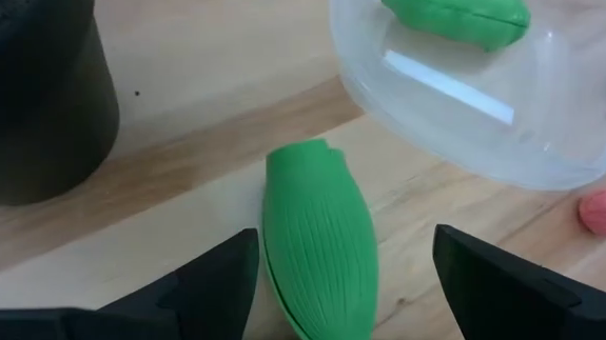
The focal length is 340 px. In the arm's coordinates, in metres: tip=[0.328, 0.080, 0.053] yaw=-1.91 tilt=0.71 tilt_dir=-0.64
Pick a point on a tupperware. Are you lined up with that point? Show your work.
Tupperware: pixel (479, 84)
Where the gripper would land if it went straight down: (328, 249)
Error right in the image ≈ 0.109 m
Error up in the image ≈ 0.109 m
Image right, in the arm's axes = (cos(yaw), sin(yaw)) = (cos(-1.91), sin(-1.91)) = (-0.333, -0.943)
Image up, in the arm's axes = (-sin(yaw), cos(yaw)) = (0.943, -0.333)
Move = error right · image right + error up · image up = 0.109 · (-0.333, -0.943) + 0.109 · (0.943, -0.333) = (0.066, -0.139) m
Target = tip + move = (0.328, 0.080) + (0.066, -0.139) = (0.394, -0.059) m
Distance to move = √(0.066² + (-0.139)²) = 0.154 m
Lined up (within 0.02 m)? 0.154 ≥ 0.02, so no
